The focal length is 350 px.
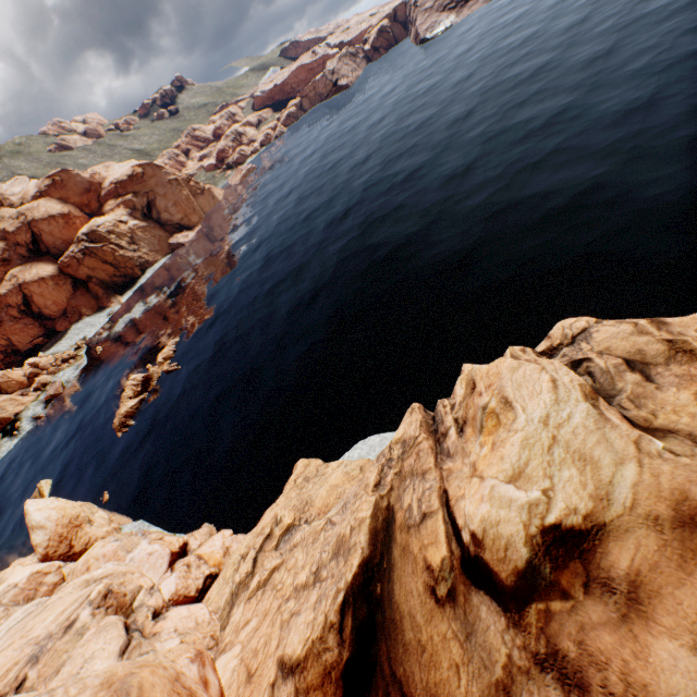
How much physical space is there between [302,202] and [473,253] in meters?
46.8

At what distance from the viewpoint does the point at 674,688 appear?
4.98m

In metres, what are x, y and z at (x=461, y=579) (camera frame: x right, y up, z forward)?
(2.75, -5.64, 8.50)

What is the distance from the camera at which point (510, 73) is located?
63156 mm

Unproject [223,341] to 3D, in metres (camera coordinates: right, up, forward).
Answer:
(-18.28, 1.04, 51.09)

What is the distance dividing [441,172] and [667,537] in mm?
55147

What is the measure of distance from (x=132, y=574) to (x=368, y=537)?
16.1m

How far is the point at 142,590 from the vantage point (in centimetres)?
1892

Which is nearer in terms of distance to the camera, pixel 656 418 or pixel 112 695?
pixel 112 695

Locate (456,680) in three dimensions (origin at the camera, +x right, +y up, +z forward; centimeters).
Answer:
(242, -740, 778)

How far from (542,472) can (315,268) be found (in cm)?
4715

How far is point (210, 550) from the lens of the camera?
89.8 feet

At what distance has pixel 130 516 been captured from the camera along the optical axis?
121 ft

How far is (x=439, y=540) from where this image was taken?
9.28m

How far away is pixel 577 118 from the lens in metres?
44.0

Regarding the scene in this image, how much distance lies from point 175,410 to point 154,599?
31.0m

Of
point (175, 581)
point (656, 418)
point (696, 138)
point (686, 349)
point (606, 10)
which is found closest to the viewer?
point (656, 418)

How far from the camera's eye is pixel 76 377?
70.6m

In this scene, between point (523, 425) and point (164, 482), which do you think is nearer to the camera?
point (523, 425)

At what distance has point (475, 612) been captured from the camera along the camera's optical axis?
8.09 m

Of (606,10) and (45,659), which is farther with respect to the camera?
(606,10)

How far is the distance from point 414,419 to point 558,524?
27.0 feet

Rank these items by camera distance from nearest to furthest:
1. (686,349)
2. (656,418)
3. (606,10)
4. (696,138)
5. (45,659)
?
(656,418) < (686,349) < (45,659) < (696,138) < (606,10)
